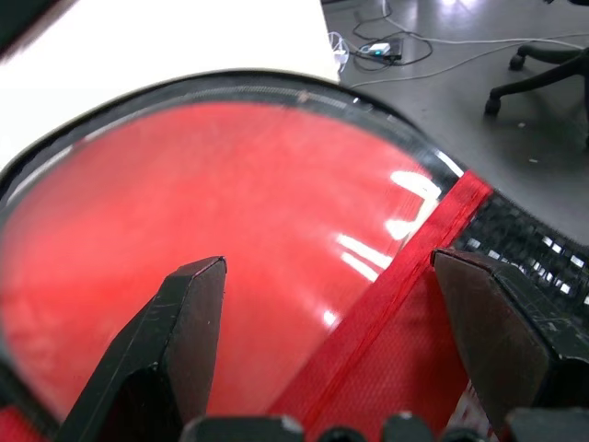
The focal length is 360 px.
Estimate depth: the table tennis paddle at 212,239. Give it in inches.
5.3
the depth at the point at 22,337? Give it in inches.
4.3
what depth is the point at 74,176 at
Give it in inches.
6.5
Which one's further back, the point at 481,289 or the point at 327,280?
point at 327,280
